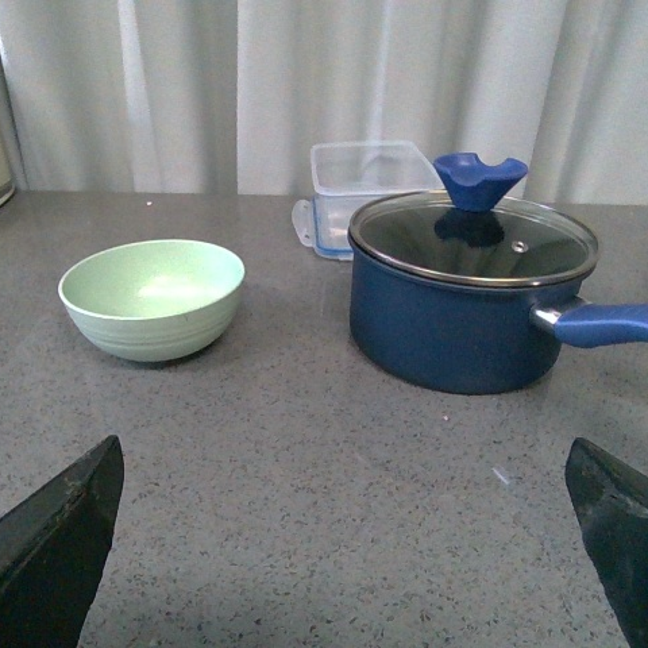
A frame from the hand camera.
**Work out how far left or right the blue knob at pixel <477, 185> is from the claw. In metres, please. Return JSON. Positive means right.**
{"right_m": 0.109}

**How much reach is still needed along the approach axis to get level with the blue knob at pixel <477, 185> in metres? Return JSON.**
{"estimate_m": 0.264}

